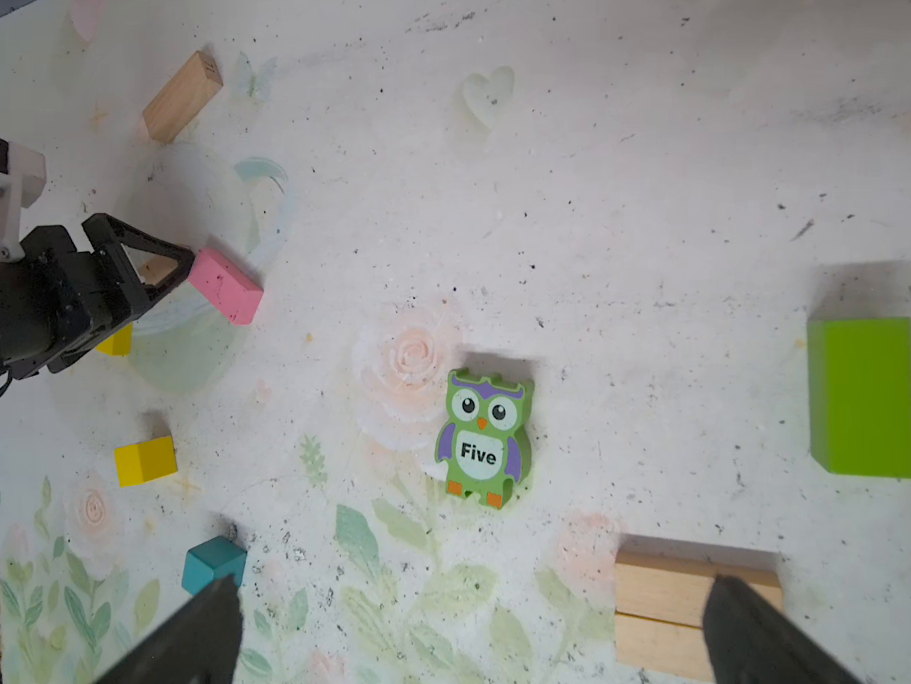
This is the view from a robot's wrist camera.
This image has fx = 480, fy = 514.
How much farther forward along the gripper's axis is the owl block @ (484, 441) than the fingertips?
A: 2 centimeters
B: 4 centimeters
C: 16 centimeters
D: 8 centimeters
C: 16 centimeters
